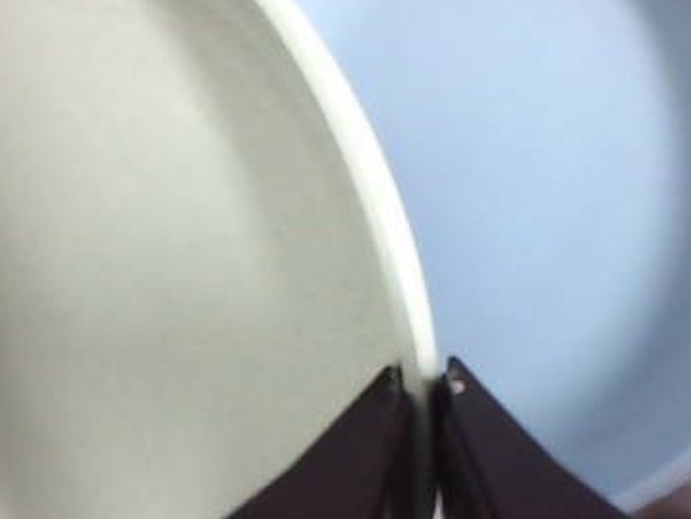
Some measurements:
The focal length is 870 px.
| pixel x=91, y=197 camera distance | 17.8 cm |
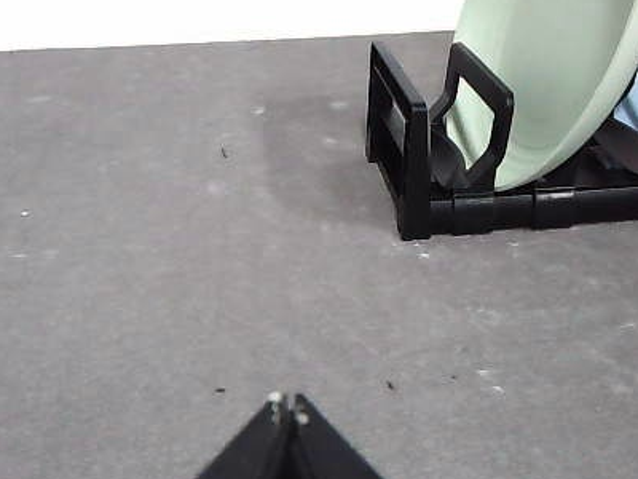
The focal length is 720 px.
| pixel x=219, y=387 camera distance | 30.4 cm |
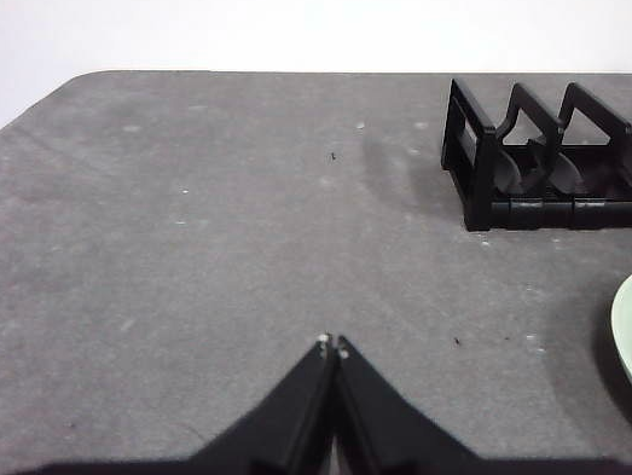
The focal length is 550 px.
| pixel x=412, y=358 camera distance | 29.0 cm |
